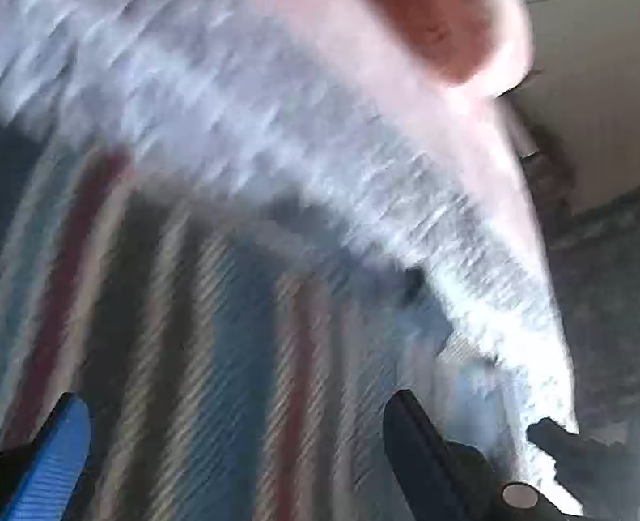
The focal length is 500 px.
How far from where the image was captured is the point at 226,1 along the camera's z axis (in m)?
0.321

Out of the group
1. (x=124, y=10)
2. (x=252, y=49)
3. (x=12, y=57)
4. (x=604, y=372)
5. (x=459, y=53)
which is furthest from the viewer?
(x=604, y=372)

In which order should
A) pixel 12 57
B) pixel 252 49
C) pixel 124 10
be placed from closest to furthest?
1. pixel 12 57
2. pixel 124 10
3. pixel 252 49

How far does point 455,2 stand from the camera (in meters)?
0.604

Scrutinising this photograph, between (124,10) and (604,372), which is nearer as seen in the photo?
(124,10)

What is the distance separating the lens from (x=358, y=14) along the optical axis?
1.698 ft

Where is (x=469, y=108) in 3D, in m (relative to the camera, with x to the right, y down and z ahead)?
(0.264, -0.257, 0.809)

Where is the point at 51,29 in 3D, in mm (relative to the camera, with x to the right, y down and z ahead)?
(-125, -113, 195)

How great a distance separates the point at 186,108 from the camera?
253 mm

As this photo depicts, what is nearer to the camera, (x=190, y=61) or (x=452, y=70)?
(x=190, y=61)

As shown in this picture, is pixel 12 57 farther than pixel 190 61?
No

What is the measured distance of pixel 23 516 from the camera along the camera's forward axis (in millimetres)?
67

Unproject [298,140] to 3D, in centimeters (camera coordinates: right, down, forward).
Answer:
(-1.3, -8.2, 33.4)

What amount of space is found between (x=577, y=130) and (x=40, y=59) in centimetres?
245.0

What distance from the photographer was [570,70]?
6.024 feet

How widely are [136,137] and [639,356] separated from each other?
8.084ft

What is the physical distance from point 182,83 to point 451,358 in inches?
10.75

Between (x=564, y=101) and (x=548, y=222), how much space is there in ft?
2.275

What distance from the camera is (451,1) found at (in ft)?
1.992

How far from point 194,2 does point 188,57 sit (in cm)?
5.7

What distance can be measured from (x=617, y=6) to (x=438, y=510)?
7.115 ft

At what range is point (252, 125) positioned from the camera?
298mm

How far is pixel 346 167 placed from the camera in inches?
14.56
